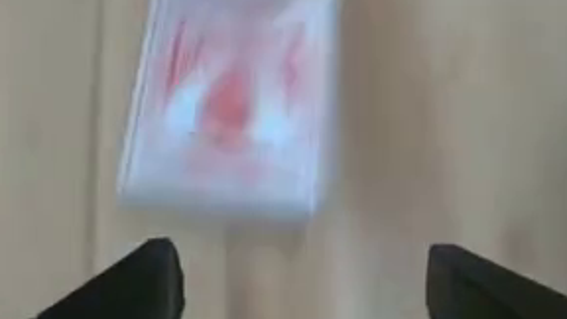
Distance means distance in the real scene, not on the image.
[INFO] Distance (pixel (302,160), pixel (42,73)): 3.8 in
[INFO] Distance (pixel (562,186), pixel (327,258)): 3.5 in
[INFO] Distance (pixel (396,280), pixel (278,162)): 2.2 in
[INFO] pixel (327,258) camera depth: 8.4 in
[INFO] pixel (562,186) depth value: 9.1 in
